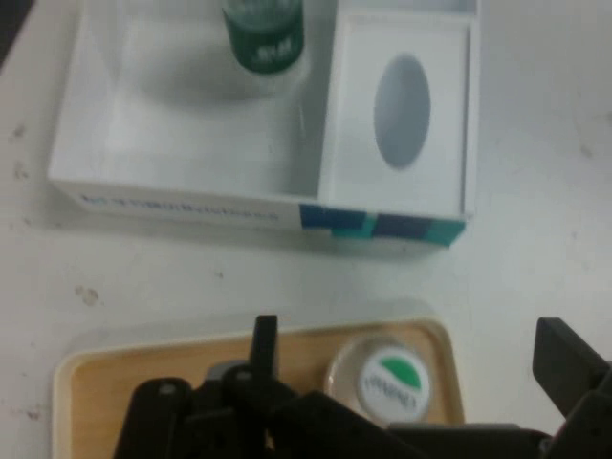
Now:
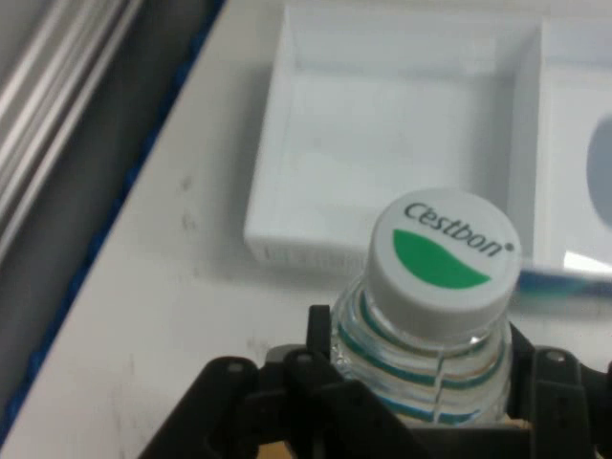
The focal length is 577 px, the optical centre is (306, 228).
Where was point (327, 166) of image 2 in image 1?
[160, 116]
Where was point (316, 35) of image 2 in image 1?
out of view
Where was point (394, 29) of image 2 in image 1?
out of view
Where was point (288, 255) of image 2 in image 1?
[106, 200]
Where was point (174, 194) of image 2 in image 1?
[7, 144]
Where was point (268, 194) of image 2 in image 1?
[89, 141]
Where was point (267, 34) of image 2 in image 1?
out of view
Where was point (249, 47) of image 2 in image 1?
out of view
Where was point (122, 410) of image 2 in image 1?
out of view
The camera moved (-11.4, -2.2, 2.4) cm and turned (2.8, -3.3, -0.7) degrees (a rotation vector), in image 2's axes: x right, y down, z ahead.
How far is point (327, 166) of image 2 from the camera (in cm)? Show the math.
In image 1: (160, 116)
Lens distortion: small
With the camera's turn undone = (160, 116) rotated by (-2.8, 3.3, 0.7) degrees = (197, 145)
Parallax in x = 197 − 327 = -130 px
Pixels from centre = 197 − 306 = -109 px
Depth = (focal length × move right − pixels from centre × move ahead) ÷ parallax = (577 × (-11.4) − (-109) × 2.4) ÷ (-130) = (-6577.8 − (-261.6)) ÷ (-130) = -6316.2 ÷ (-130) = 48.6 cm
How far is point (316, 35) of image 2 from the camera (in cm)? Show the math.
In image 1: out of view, so can't triangulate
Estimated depth ≈ 47.9 cm
